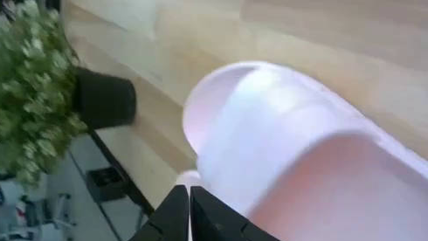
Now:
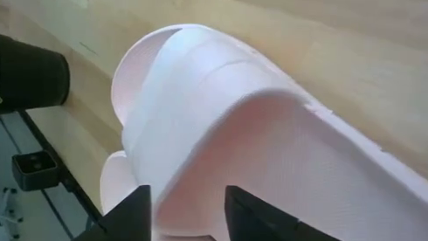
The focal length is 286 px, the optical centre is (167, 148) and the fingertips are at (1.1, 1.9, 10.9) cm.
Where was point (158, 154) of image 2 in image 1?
[237, 181]
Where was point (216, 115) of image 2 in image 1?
[293, 152]
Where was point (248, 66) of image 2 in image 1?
[322, 108]
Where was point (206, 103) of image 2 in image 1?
[283, 139]
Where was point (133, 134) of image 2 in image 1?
[209, 163]
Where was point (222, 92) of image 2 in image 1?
[298, 130]
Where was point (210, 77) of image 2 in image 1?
[286, 116]
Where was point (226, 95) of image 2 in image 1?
[303, 133]
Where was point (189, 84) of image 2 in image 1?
[266, 122]
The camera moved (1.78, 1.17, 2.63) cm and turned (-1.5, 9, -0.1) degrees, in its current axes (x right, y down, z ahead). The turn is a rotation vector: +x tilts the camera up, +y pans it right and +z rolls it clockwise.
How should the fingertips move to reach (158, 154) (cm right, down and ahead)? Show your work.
In image 1: (237, 181)
Lens distortion: small
Without the rotation = (237, 181) rotated by (1.5, -9, 0.1) degrees = (191, 173)
Parallax in x = 191 − 158 = 33 px
Pixels from centre = 191 − 167 = 24 px
Depth = (focal length × move right − pixels from centre × move ahead) ÷ parallax = (286 × 1.78 − 24 × 2.63) ÷ 33 = (509.08 − 63.12) ÷ 33 = 445.96 ÷ 33 = 13.5 cm
Right of the camera = (x − centre x) × depth ÷ focal length = (158 − 167) × 13.5 ÷ 286 = -0.4 cm
Down from the camera = (y − centre y) × depth ÷ focal length = (154 − 148) × 13.5 ÷ 286 = 0.3 cm
From the fingertips = (right, down, depth) − fingertips = (-0.4, 0.3, 13.5) − (1.1, 1.9, 10.9) = (-1.5, -1.6, 2.6) cm
Would the fingertips close on that exact spot? no
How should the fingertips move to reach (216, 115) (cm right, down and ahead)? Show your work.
In image 1: (293, 152)
Lens distortion: small
Without the rotation = (293, 152) rotated by (1.5, -9, 0.1) degrees = (242, 145)
Parallax in y = 145 − 115 = 30 px
Pixels from centre = 145 − 148 = -3 px
Depth = (focal length × move down − pixels from centre × move ahead) ÷ parallax = (286 × 1.17 − (-3) × 2.63) ÷ 30 = (334.62 − (-7.89)) ÷ 30 = 342.51 ÷ 30 = 11.4 cm
Right of the camera = (x − centre x) × depth ÷ focal length = (216 − 167) × 11.4 ÷ 286 = 2.0 cm
Down from the camera = (y − centre y) × depth ÷ focal length = (115 − 148) × 11.4 ÷ 286 = -1.3 cm
From the fingertips = (right, down, depth) − fingertips = (2.0, -1.3, 11.4) − (1.1, 1.9, 10.9) = (0.9, -3.2, 0.5) cm
Would the fingertips close on that exact spot? no
